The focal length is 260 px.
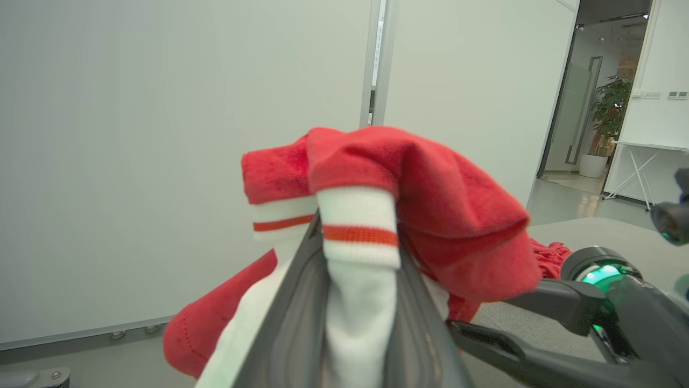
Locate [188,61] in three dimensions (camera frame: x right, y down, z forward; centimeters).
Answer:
(-35.0, -27.6, 57.8)

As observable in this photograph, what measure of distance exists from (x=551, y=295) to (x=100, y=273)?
854 mm

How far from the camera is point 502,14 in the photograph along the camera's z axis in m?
0.93

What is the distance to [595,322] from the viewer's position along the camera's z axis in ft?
0.45

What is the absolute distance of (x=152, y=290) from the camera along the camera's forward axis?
0.67 metres

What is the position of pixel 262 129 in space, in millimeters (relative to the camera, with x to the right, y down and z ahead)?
(-216, -148, 690)

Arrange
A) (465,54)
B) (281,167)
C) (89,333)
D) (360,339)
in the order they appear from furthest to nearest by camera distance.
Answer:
(465,54), (89,333), (281,167), (360,339)

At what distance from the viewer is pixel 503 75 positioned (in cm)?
101.7

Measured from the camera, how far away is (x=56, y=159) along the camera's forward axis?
1.700 ft

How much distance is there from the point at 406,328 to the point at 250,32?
723mm

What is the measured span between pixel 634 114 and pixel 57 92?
485.2cm

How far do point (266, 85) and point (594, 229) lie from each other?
1.13 m

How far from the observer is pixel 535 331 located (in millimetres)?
418

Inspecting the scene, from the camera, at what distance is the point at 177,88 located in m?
0.58

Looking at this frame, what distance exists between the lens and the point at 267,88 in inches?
26.34

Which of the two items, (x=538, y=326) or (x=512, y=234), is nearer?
(x=512, y=234)

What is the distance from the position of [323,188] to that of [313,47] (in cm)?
72.2

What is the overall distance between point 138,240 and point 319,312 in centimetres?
75.9

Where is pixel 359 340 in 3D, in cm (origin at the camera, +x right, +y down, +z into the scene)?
(0.4, 3.7, 6.2)

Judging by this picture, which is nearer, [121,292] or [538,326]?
[538,326]

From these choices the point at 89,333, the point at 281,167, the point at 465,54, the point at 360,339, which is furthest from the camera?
the point at 465,54

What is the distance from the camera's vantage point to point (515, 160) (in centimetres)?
120.1

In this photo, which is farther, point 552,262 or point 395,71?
point 395,71
